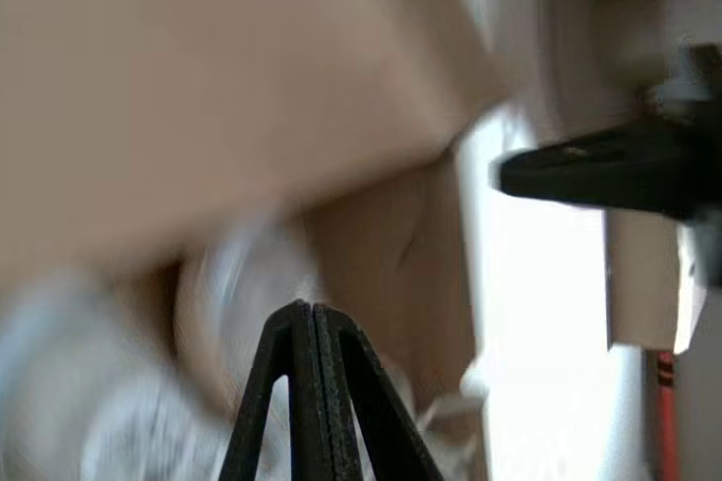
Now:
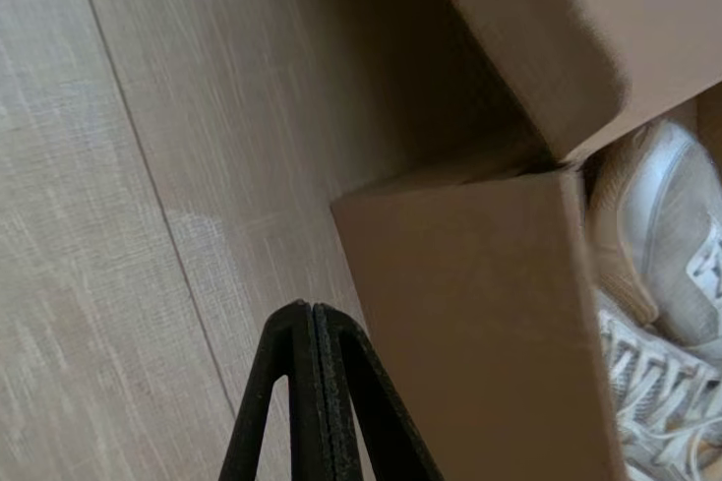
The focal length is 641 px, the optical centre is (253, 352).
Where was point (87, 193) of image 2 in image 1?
out of view
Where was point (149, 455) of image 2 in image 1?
out of view
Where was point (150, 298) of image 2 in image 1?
out of view
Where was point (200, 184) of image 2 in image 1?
out of view
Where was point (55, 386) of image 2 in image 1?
out of view
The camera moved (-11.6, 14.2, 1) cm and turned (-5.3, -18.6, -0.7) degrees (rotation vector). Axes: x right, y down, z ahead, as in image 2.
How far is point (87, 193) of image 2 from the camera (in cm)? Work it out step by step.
Same point in image 1: out of view, so can't triangulate
Estimated depth ≈ 23.7 cm
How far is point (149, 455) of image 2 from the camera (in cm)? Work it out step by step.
Same point in image 1: out of view, so can't triangulate
Estimated depth ≈ 26.2 cm
